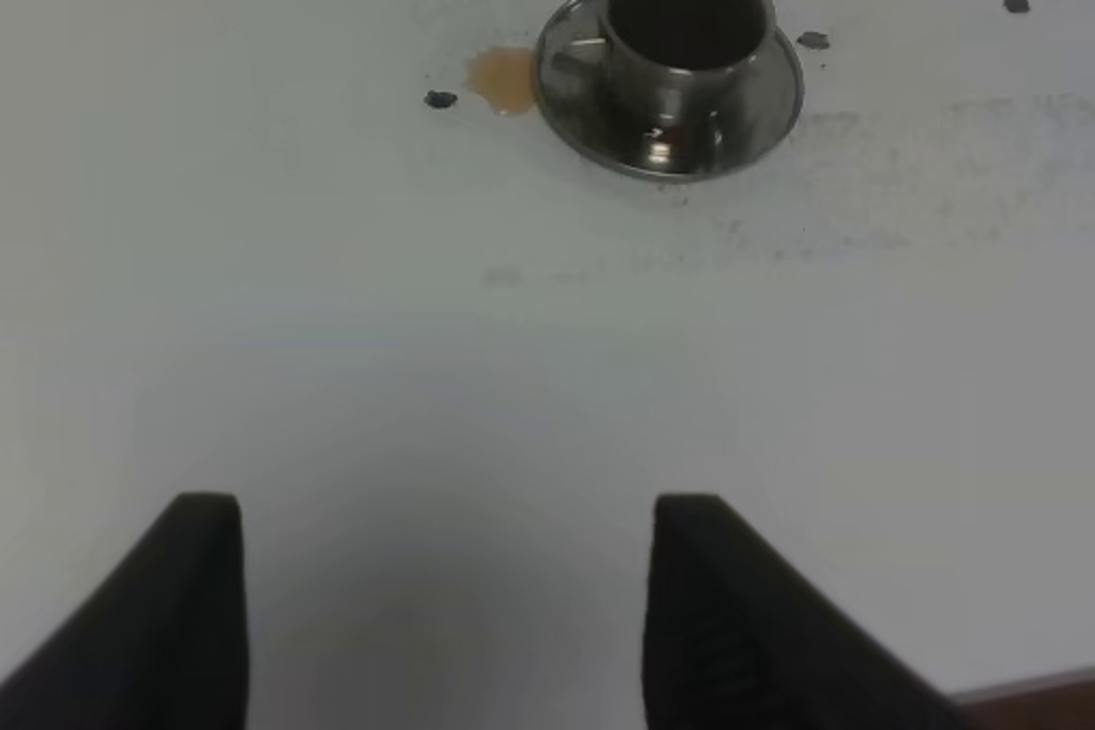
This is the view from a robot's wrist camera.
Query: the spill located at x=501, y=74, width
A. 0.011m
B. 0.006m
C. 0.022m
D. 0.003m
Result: C
